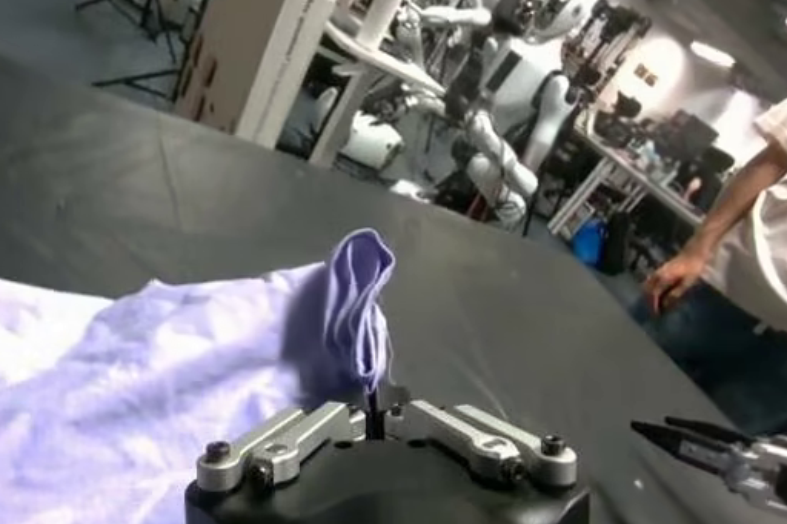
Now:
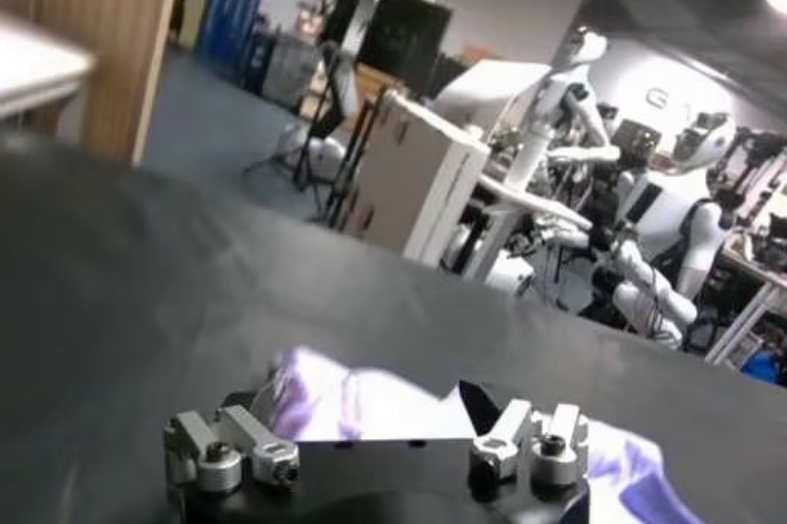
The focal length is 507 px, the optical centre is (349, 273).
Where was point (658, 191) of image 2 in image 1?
[517, 60]
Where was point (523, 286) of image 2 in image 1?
[391, 155]
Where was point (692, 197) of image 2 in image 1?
[546, 68]
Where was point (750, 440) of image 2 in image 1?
[524, 311]
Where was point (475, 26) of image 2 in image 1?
out of view
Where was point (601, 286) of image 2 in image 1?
[458, 157]
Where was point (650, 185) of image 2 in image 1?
[511, 53]
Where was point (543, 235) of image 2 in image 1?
[407, 102]
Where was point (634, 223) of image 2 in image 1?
[491, 93]
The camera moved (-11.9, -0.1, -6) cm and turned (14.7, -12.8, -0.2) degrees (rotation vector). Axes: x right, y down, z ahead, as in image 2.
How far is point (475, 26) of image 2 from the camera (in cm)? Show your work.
In image 1: out of view, so can't triangulate
Depth by eye ≈ 657.3 cm
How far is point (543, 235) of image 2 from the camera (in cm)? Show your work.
In image 1: (407, 102)
Lens distortion: small
Without the rotation = (407, 102) rotated by (-14.7, 12.8, 0.2) degrees = (521, 234)
Shift in x = 521 - 543 = -22 px
Pixels from centre = 521 - 349 = 172 px
Depth = (focal length × move right - pixels from centre × move ahead) / shift = (507 × (-11.9) - 172 × (-6)) / (-22) = (-6033.3 - (-1032)) / (-22) = -5001.3 / (-22) = 227.3 cm
